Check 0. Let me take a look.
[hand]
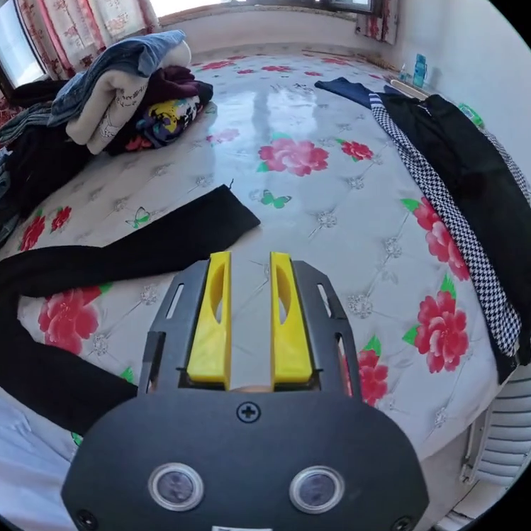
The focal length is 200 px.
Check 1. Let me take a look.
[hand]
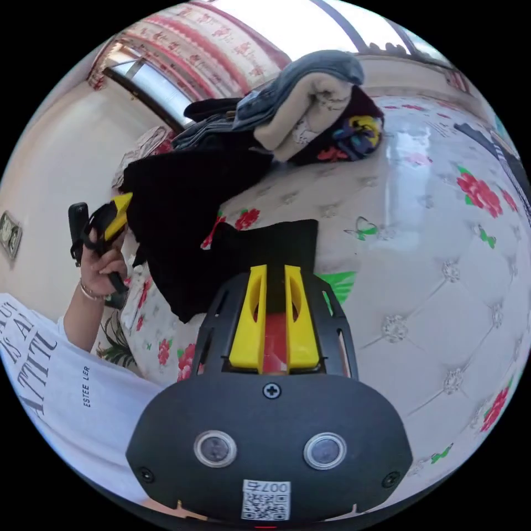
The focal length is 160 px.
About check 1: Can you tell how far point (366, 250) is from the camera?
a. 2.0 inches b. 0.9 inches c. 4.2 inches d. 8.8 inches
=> d.
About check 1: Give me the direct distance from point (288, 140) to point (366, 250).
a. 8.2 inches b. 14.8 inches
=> b.
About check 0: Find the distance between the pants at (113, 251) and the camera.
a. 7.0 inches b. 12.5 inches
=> b.
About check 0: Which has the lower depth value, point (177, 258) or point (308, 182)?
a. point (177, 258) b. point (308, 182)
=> a.
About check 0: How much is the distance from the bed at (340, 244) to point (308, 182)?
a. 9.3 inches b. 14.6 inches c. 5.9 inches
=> c.
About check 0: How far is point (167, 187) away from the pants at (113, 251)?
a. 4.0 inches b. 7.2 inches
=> b.
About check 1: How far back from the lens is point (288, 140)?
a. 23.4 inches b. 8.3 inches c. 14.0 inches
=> c.
